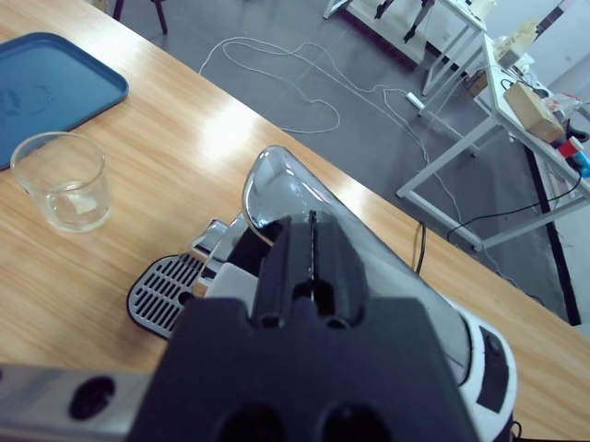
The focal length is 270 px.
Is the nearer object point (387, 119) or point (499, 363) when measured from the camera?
point (499, 363)

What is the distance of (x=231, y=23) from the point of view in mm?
2001

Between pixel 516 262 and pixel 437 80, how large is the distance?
6.804 ft

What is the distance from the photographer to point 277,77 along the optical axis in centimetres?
192.0

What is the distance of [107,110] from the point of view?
0.387 metres

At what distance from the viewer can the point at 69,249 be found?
0.954 ft

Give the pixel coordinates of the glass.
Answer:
(64, 180)

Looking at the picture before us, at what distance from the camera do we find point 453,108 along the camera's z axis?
3.023m

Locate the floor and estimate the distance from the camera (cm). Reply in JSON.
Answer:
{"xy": [303, 105], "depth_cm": 189.5}

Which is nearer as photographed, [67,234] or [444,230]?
[67,234]

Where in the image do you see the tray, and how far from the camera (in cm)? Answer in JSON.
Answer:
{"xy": [46, 87], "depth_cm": 36.0}

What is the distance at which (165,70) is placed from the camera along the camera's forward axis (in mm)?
470

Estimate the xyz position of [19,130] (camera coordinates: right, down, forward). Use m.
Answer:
(-0.345, -0.126, 0.320)

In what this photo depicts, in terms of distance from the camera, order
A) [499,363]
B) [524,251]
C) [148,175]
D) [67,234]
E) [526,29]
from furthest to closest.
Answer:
[524,251], [526,29], [148,175], [67,234], [499,363]

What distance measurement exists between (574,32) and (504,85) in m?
2.567

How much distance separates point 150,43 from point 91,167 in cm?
31.6

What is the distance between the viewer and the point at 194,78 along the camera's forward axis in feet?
1.606

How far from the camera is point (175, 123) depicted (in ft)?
1.403

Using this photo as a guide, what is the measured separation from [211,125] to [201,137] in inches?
1.40

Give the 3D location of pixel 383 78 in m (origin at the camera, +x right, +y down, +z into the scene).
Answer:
(0.783, -1.516, 2.665)
